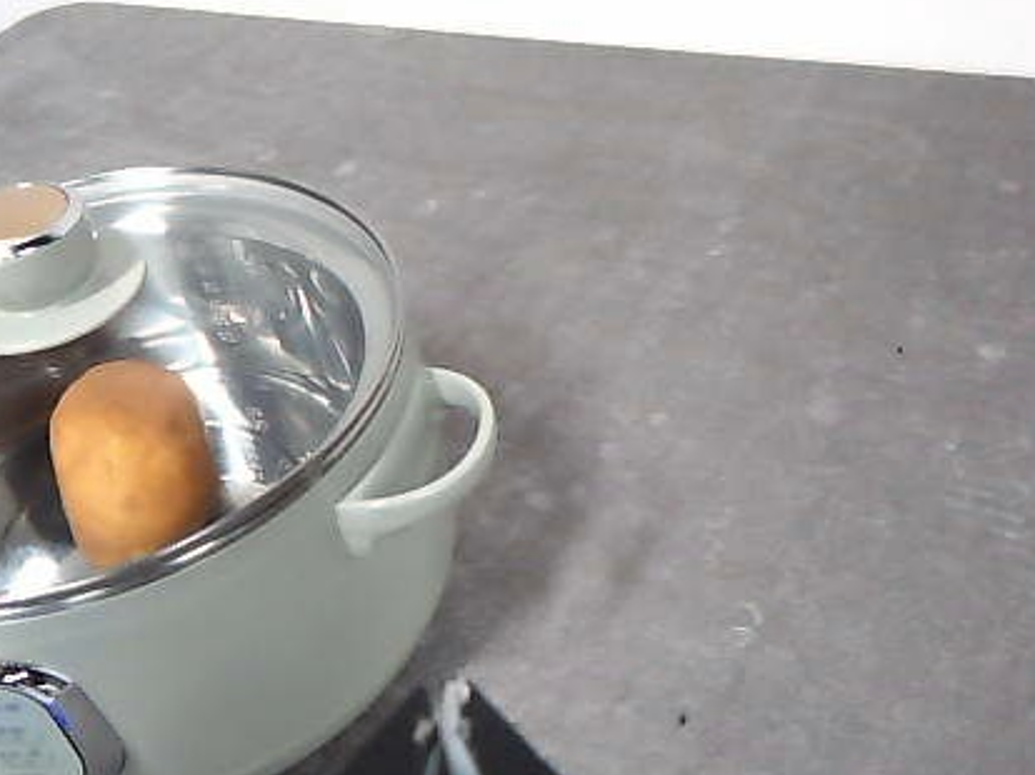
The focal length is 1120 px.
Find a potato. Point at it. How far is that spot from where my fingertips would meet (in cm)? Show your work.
Where the fingertips would meet: at (444, 714), depth ≈ 13.4 cm
Potato: at (133, 463), depth ≈ 41.2 cm
Forward = object depth - fingertip depth = 41.2 - 13.4 = 27.8 cm
Right of the fingertips ≈ -11.4 cm
Down from the fingertips ≈ -3.8 cm
Distance = √(forward² + right² + down²) = √(27.8² + (-11.4)² + (-3.8)²) = 30.3 cm
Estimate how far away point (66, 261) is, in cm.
36.1
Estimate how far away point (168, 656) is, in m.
0.344
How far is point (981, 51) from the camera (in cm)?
71.3
